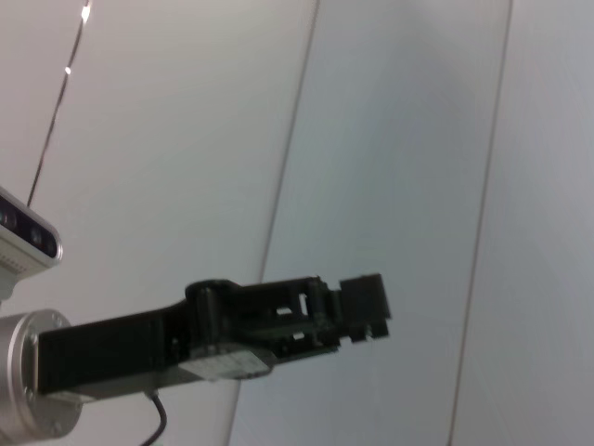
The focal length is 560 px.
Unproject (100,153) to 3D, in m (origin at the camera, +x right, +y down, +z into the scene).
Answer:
(-0.286, -0.100, 0.798)

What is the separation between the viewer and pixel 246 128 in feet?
3.056

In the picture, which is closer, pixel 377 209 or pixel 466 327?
pixel 466 327

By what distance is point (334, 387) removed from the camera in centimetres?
71.0

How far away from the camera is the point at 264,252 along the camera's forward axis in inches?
36.34

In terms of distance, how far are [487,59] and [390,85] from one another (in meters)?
0.159

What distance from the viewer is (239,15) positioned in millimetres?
945

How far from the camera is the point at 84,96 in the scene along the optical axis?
812 mm

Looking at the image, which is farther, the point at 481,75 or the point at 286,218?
the point at 286,218

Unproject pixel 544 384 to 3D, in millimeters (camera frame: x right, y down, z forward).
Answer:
(214, 141, 503)

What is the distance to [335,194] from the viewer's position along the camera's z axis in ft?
2.721

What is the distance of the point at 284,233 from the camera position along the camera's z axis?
0.900 meters

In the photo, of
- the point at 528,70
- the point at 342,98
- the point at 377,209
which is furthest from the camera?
the point at 342,98

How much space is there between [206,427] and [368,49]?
24.47 inches

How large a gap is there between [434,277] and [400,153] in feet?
0.618

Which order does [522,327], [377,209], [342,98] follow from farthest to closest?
[342,98], [377,209], [522,327]

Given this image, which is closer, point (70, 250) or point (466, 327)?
point (466, 327)

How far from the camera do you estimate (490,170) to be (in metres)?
0.626

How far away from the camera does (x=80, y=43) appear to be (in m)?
0.820

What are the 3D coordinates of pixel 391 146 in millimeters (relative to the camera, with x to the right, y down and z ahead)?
(119, -107, 763)

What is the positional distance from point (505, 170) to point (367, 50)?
341 mm

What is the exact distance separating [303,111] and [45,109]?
39.7cm

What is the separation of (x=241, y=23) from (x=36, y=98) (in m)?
0.353
